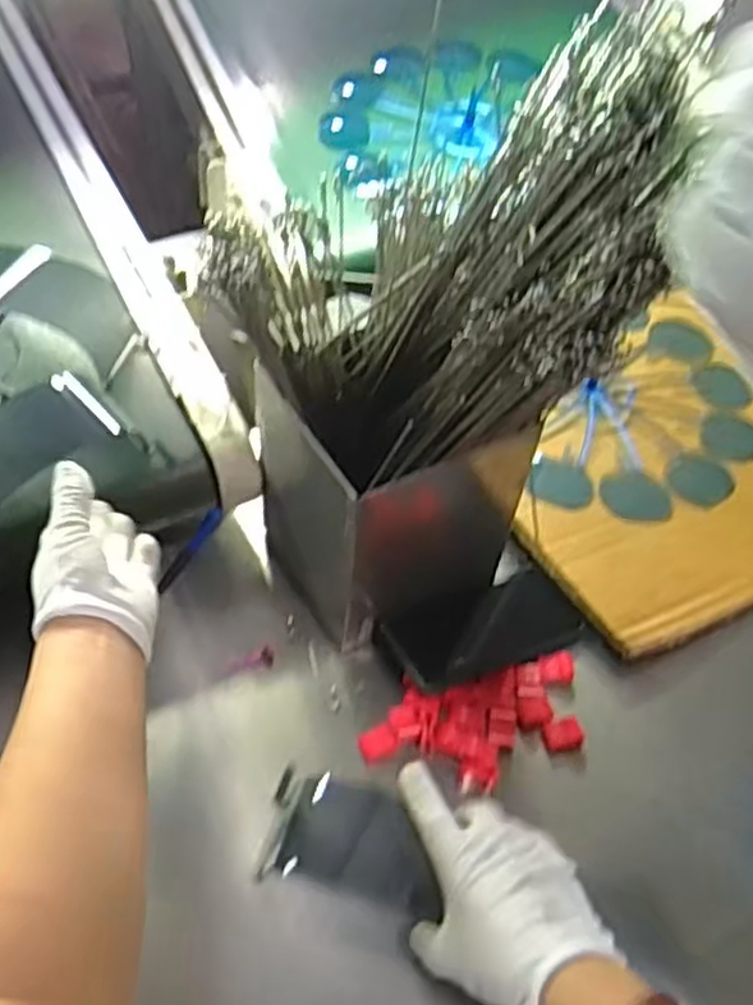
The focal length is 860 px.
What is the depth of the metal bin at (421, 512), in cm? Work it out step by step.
Endpoints: (255, 433), (538, 433)
Real size ≈ 22.9 cm
Size in the image = 538 - 255 = 283 px
Distance = focal length · real size / size in the image = 860 · 22.9 / 283 = 69.6 cm
